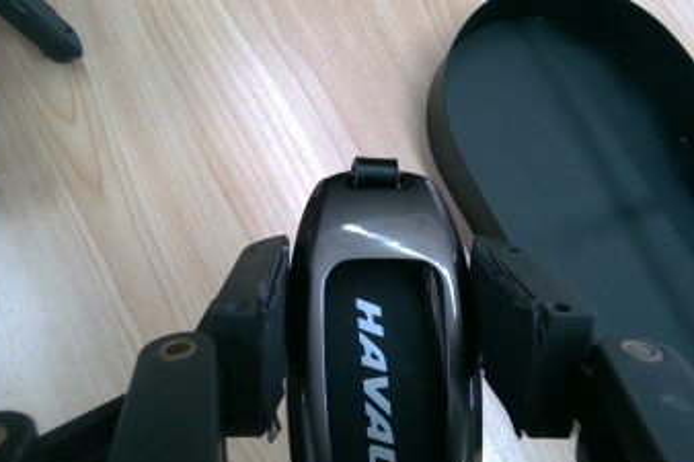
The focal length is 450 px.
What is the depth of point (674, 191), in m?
0.26
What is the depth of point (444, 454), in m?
0.08
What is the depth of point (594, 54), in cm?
27.5
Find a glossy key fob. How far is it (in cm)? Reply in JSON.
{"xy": [382, 376], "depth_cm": 8.5}
